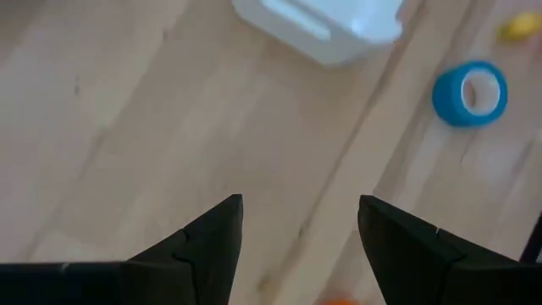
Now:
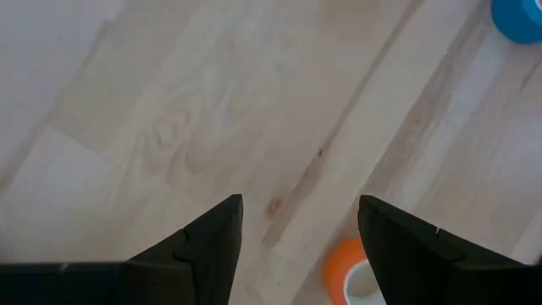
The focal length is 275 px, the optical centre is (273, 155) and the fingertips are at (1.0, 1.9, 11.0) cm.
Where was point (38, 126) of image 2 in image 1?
[41, 229]
